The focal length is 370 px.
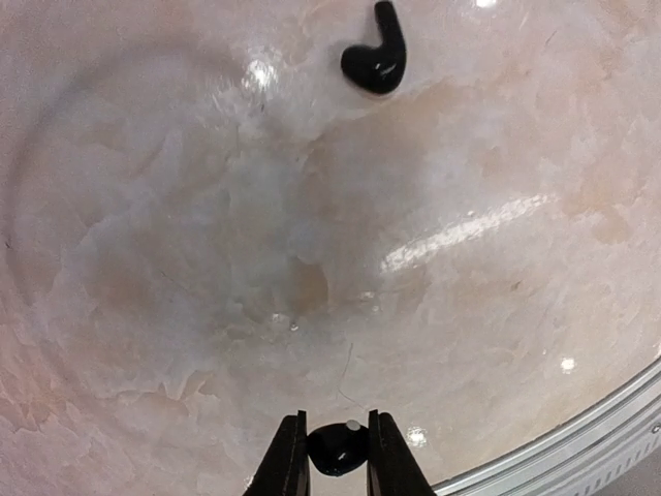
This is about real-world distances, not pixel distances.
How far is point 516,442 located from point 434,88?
18.3cm

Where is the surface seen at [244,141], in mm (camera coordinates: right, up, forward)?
(-27, 34, 109)

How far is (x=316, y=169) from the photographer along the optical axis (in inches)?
4.48

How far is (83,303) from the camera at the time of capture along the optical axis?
0.403 ft

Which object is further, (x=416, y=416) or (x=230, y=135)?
(x=416, y=416)

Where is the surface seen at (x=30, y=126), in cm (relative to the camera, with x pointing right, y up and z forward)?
(-11.4, 4.6, 10.0)

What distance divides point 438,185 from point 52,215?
14.3 centimetres

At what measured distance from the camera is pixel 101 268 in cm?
11.9

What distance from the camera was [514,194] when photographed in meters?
0.120

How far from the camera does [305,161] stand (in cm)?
11.3

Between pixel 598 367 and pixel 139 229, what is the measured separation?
0.225m

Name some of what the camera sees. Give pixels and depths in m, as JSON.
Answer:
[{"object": "worktop", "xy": [311, 258], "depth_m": 0.123}]

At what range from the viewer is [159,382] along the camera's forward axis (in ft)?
0.446

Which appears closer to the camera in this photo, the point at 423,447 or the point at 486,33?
the point at 486,33

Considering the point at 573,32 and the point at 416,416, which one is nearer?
the point at 573,32

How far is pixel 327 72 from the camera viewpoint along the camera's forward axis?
10.4cm

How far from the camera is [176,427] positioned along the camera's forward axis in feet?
0.473

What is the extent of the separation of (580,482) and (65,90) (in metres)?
0.378
